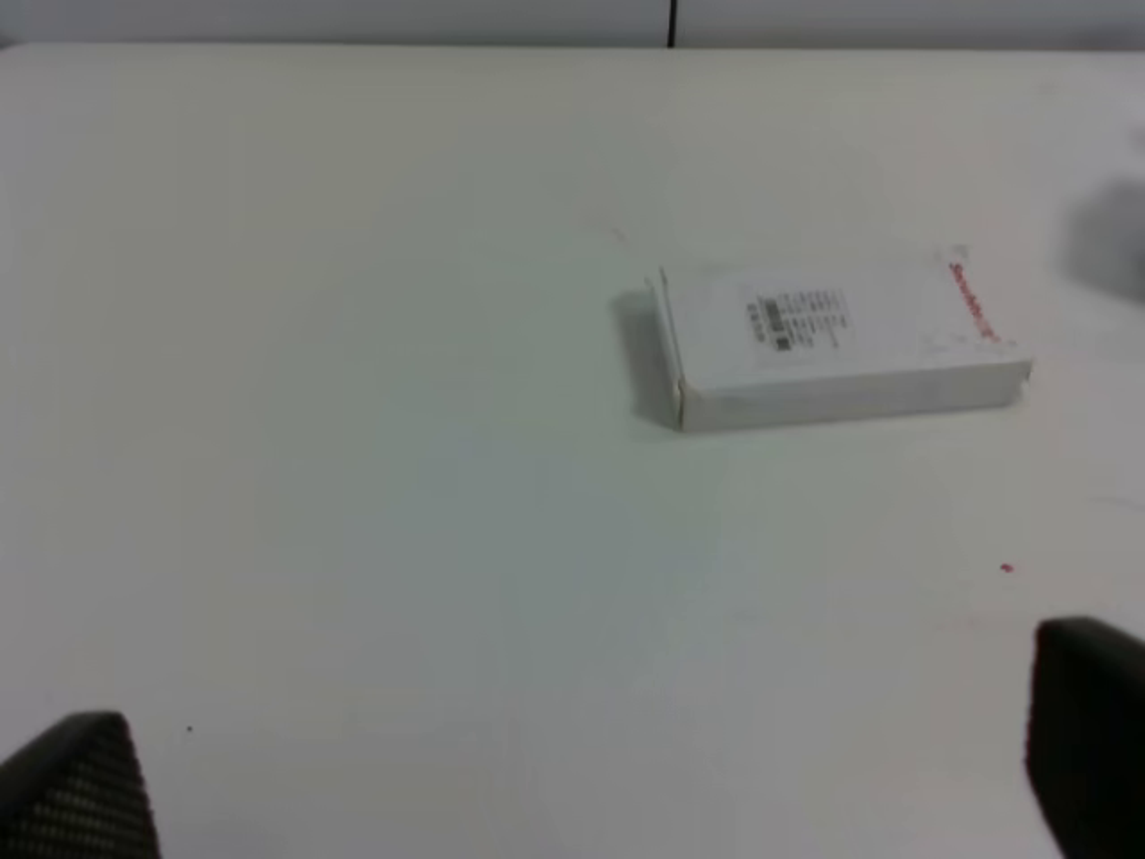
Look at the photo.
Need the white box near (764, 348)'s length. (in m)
around 0.141m
